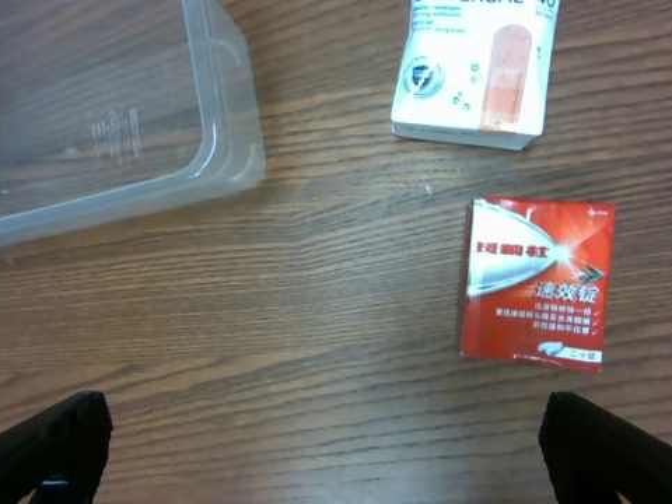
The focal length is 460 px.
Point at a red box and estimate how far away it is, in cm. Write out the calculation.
Location: (539, 252)
Edges: (532, 360), (542, 202)
Size in pixels = √((542 − 532)² + (360 − 202)²) = 158 px
True size ≈ 8.3 cm
Depth = focal length × true size ÷ size in pixels = 460 × 8.3 ÷ 158 = 24.2 cm
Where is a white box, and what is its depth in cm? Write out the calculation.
Location: (471, 93)
Edges: (403, 58), (548, 77)
Size in pixels = √((548 − 403)² + (77 − 58)²) = 146 px
True size ≈ 7.4 cm
Depth = focal length × true size ÷ size in pixels = 460 × 7.4 ÷ 146 = 23.3 cm
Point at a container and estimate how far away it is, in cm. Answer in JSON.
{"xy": [88, 95], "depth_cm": 33.4}
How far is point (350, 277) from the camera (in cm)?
29.0
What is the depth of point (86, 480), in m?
0.087
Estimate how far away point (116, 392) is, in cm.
33.2
